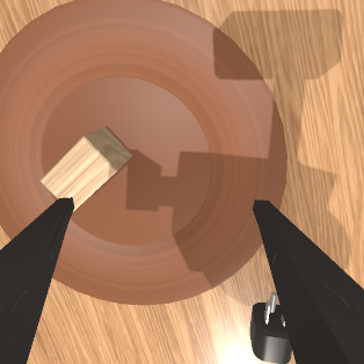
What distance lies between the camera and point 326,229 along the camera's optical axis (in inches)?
8.95

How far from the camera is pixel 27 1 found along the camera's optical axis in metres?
0.187

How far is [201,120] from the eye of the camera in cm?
20.2

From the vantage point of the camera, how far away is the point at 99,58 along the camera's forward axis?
18.9 centimetres

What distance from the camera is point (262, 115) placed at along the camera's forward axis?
18.8 centimetres

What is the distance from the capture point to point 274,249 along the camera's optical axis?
0.110 meters

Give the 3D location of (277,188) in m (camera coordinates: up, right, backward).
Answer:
(-0.003, 0.066, -0.204)

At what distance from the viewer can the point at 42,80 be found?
0.197 meters

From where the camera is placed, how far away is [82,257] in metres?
0.247
